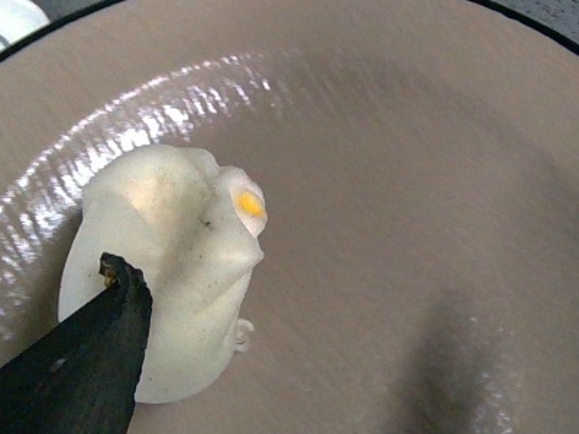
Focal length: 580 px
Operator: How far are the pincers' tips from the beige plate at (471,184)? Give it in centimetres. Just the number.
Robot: 7.2
